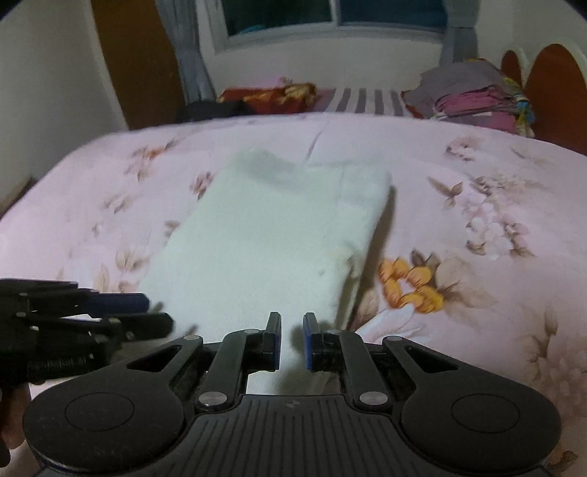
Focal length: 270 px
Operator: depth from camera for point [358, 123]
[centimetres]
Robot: 44 centimetres
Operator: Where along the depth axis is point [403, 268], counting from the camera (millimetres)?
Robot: 231 millimetres
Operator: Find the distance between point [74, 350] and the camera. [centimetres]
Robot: 9 centimetres
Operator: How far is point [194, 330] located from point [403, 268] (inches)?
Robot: 7 inches
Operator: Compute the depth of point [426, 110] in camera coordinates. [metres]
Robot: 1.10 metres
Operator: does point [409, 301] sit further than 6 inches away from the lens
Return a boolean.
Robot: True
